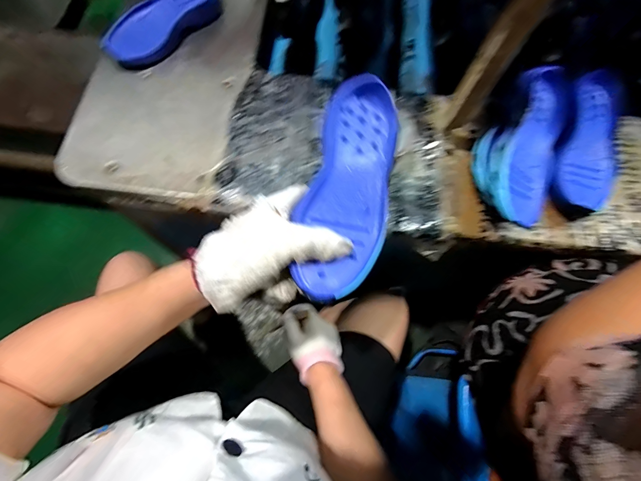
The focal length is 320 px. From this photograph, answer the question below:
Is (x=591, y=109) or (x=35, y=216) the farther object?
(x=35, y=216)

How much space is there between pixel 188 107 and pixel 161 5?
0.180 meters

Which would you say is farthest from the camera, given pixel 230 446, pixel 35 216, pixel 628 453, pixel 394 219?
pixel 35 216

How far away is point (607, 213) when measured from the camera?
1.462 ft

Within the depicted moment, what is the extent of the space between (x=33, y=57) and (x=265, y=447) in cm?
101.7

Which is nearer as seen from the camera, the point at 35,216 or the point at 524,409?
the point at 524,409

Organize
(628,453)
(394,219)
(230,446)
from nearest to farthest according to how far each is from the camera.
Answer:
(628,453), (230,446), (394,219)

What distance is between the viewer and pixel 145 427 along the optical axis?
0.261m

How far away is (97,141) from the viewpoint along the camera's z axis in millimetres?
441

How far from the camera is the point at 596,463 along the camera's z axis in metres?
0.179

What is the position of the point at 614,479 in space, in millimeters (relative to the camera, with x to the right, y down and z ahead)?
(159, 129, 174)

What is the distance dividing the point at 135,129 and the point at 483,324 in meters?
0.581

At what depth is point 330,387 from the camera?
1.398 ft

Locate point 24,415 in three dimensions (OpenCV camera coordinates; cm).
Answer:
(-22.6, 13.3, 24.6)

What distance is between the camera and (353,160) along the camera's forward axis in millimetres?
297

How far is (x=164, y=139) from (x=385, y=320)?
44.5 cm

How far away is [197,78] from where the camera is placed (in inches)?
19.50

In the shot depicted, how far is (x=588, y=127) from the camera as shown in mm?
439

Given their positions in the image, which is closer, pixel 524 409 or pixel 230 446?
pixel 524 409

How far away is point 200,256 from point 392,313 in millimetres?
388

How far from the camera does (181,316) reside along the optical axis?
11.38 inches

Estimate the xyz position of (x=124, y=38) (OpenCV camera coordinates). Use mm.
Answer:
(-296, -305, 486)

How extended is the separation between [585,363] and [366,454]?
0.855 ft
